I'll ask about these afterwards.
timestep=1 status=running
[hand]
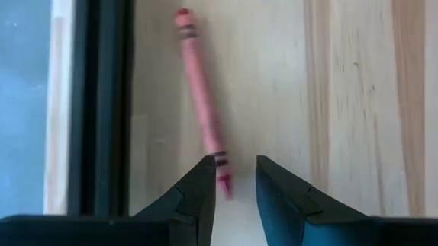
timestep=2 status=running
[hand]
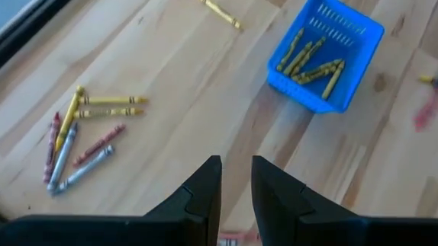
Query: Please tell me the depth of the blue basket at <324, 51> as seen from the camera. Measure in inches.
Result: 15.5
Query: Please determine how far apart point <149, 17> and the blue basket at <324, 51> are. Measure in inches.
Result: 11.0
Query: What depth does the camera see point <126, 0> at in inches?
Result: 15.2
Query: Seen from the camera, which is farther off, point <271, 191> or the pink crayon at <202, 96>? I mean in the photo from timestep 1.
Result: pink crayon at <202, 96>
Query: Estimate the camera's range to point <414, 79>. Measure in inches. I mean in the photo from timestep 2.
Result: 15.7
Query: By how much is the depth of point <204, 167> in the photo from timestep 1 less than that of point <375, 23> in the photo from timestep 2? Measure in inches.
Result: 10.0
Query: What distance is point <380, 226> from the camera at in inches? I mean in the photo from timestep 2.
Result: 1.4
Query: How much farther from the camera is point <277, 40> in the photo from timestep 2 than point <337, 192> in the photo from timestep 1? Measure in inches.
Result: 11.1
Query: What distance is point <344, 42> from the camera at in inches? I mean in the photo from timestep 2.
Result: 15.4
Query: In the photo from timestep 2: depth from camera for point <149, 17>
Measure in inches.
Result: 15.1
